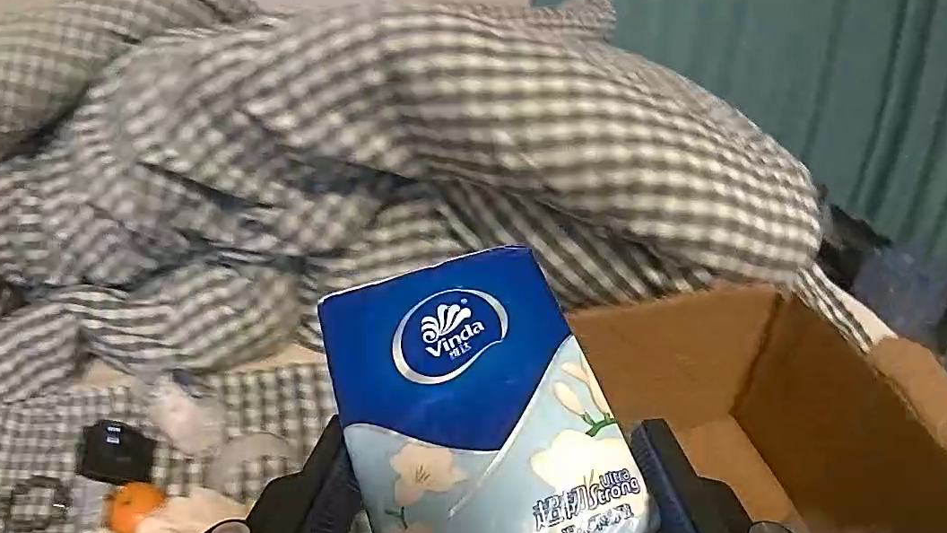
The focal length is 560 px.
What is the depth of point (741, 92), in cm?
170.4
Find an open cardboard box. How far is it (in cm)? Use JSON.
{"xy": [788, 392], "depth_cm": 39.9}
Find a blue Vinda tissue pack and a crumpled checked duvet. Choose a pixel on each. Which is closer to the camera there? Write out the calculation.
Blue Vinda tissue pack: at (465, 392), depth: about 10.3 cm
Crumpled checked duvet: at (250, 177), depth: about 43.2 cm
Depths: 10.3 < 43.2
Answer: blue Vinda tissue pack
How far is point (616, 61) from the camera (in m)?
0.47
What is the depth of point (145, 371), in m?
0.42
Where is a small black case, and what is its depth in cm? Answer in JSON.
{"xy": [116, 450], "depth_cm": 37.5}
